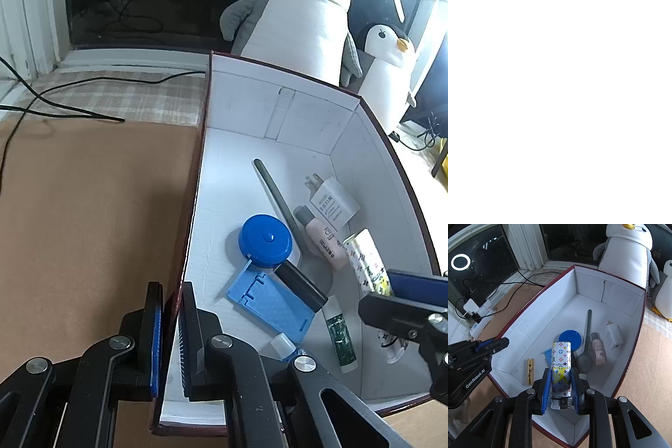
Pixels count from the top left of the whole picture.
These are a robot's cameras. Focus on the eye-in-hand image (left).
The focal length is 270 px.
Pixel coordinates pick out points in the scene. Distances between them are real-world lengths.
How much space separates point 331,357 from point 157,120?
0.324m

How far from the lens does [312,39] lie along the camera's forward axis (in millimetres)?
267

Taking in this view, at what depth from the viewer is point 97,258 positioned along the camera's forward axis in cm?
20.1

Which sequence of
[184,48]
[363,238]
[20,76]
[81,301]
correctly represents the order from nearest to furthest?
[363,238] < [81,301] < [20,76] < [184,48]

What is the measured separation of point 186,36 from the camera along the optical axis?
1.246 feet

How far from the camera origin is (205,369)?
0.238 ft

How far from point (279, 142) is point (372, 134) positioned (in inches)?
4.99

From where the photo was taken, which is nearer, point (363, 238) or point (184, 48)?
point (363, 238)

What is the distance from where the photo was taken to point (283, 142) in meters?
0.336

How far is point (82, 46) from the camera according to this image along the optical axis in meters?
0.362

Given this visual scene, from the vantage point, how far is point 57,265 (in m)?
0.188

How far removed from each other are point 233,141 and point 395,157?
18.9 centimetres

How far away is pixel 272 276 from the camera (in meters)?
0.227

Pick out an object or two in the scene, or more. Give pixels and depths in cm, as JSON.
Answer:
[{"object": "grey spoon", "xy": [275, 195], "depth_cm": 27.7}, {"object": "pink bottle", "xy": [324, 242], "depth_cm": 24.4}, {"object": "white charger", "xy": [335, 204], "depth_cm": 26.0}, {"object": "blue round case", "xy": [266, 240], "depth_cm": 23.1}, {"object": "lighter", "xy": [366, 260], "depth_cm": 13.5}, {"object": "blue stand", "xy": [270, 302], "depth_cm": 21.1}]

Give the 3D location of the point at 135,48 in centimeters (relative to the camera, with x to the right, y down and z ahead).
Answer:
(-14.2, -31.5, 38.2)

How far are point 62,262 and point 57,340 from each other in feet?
0.217

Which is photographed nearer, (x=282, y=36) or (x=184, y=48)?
(x=282, y=36)

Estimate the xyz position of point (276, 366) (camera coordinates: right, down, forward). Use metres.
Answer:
(0.018, 0.045, 0.076)
